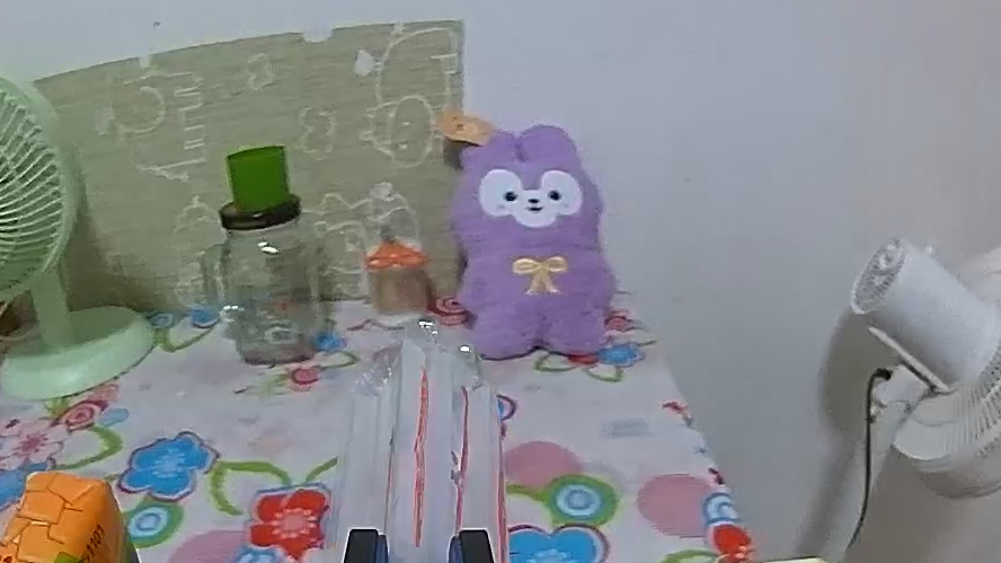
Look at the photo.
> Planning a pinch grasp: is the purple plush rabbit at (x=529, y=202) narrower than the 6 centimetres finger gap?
no
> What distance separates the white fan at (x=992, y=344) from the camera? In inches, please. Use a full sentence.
The white fan at (x=992, y=344) sits 20.3 inches from the camera.
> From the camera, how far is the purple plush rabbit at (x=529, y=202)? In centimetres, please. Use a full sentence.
In camera coordinates, the purple plush rabbit at (x=529, y=202) has a depth of 59.4 centimetres.
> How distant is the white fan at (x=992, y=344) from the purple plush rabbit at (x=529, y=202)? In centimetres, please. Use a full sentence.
A string stretched from the purple plush rabbit at (x=529, y=202) to the white fan at (x=992, y=344) would measure 49.7 centimetres.
